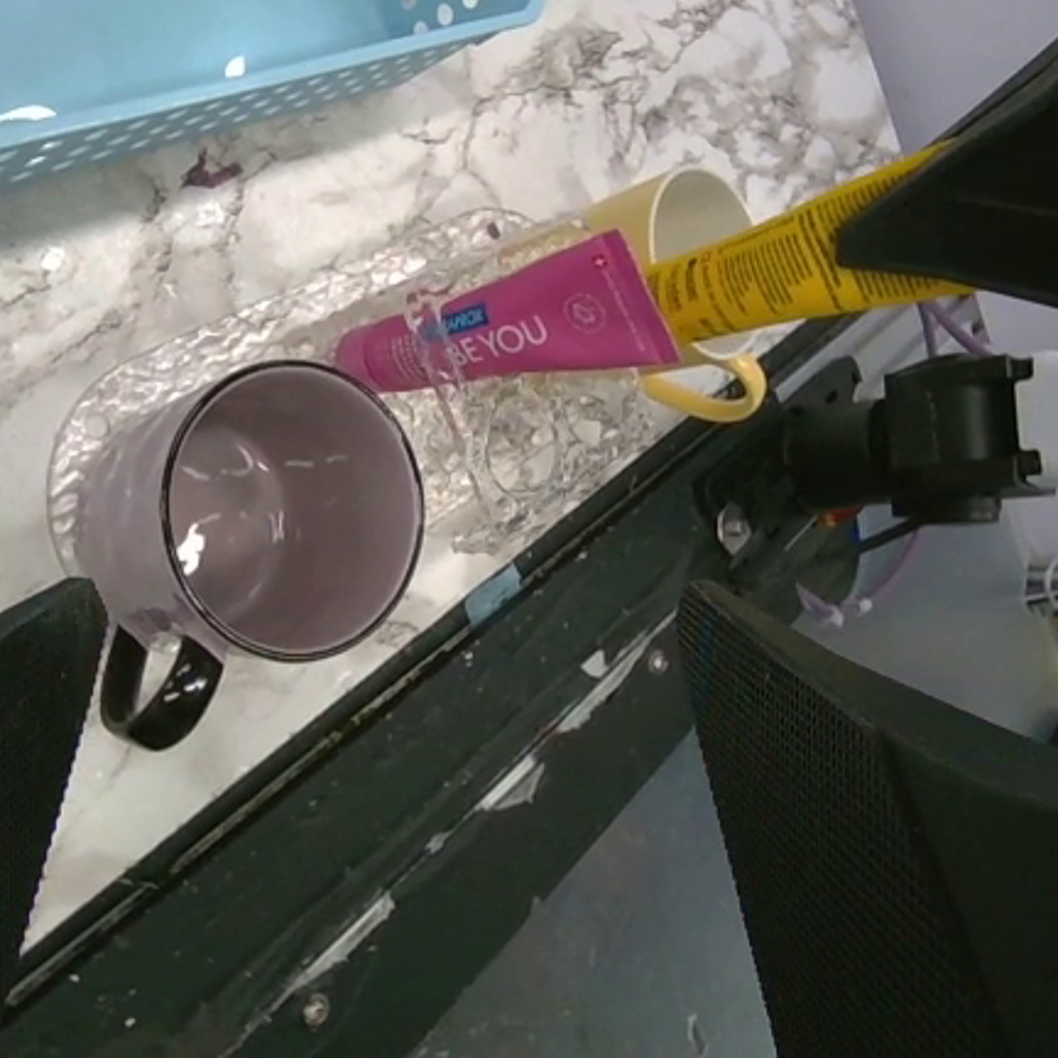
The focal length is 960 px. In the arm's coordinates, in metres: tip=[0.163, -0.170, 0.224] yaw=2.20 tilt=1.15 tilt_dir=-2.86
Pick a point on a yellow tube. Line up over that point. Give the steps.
Yellow tube: pixel (775, 273)
Where the gripper would land: (21, 619)
Offset right in the image ≈ 0.165 m
Offset up in the image ≈ 0.103 m
Image right, in the arm's axes = (cos(yaw), sin(yaw)) = (cos(2.20), sin(2.20)) = (-0.589, 0.808)
Image up, in the arm's axes = (-sin(yaw), cos(yaw)) = (-0.808, -0.589)
Move = offset right * image right + offset up * image up = 0.165 * (-0.589, 0.808) + 0.103 * (-0.808, -0.589) = (-0.180, 0.073) m
Goal = tip + move = (0.163, -0.170) + (-0.180, 0.073) = (-0.017, -0.097) m
Length of the move = sqrt((-0.180)^2 + 0.073^2) = 0.194 m
Already lined up (within 0.02 m)? 0.194 >= 0.02, so no
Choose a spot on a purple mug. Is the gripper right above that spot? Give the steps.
Purple mug: pixel (253, 520)
Where the gripper would land: (21, 619)
Offset right in the image ≈ 0.077 m
Offset up in the image ≈ 0.037 m
Image right, in the arm's axes = (cos(yaw), sin(yaw)) = (cos(2.20), sin(2.20)) = (-0.589, 0.808)
Image up, in the arm's axes = (-sin(yaw), cos(yaw)) = (-0.808, -0.589)
Move = offset right * image right + offset up * image up = 0.077 * (-0.589, 0.808) + 0.037 * (-0.808, -0.589) = (-0.075, 0.040) m
Goal = tip + move = (0.163, -0.170) + (-0.075, 0.040) = (0.088, -0.130) m
Length of the move = sqrt((-0.075)^2 + 0.040^2) = 0.085 m
Lined up (within 0.02 m)? 0.085 >= 0.02, so no
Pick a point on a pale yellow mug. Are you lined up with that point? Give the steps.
Pale yellow mug: pixel (682, 211)
Where the gripper would land: (21, 619)
Offset right in the image ≈ 0.239 m
Offset up in the image ≈ 0.177 m
Image right, in the arm's axes = (cos(yaw), sin(yaw)) = (cos(2.20), sin(2.20)) = (-0.589, 0.808)
Image up, in the arm's axes = (-sin(yaw), cos(yaw)) = (-0.808, -0.589)
Move = offset right * image right + offset up * image up = 0.239 * (-0.589, 0.808) + 0.177 * (-0.808, -0.589) = (-0.284, 0.089) m
Goal = tip + move = (0.163, -0.170) + (-0.284, 0.089) = (-0.121, -0.081) m
Length of the move = sqrt((-0.284)^2 + 0.089^2) = 0.298 m
Lined up (within 0.02 m)? 0.298 >= 0.02, so no
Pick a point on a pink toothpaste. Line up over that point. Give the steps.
Pink toothpaste: pixel (574, 312)
Where the gripper would land: (21, 619)
Offset right in the image ≈ 0.126 m
Offset up in the image ≈ 0.095 m
Image right, in the arm's axes = (cos(yaw), sin(yaw)) = (cos(2.20), sin(2.20)) = (-0.589, 0.808)
Image up, in the arm's axes = (-sin(yaw), cos(yaw)) = (-0.808, -0.589)
Move = offset right * image right + offset up * image up = 0.126 * (-0.589, 0.808) + 0.095 * (-0.808, -0.589) = (-0.151, 0.046) m
Goal = tip + move = (0.163, -0.170) + (-0.151, 0.046) = (0.012, -0.124) m
Length of the move = sqrt((-0.151)^2 + 0.046^2) = 0.158 m
Already lined up (within 0.02 m)? 0.158 >= 0.02, so no
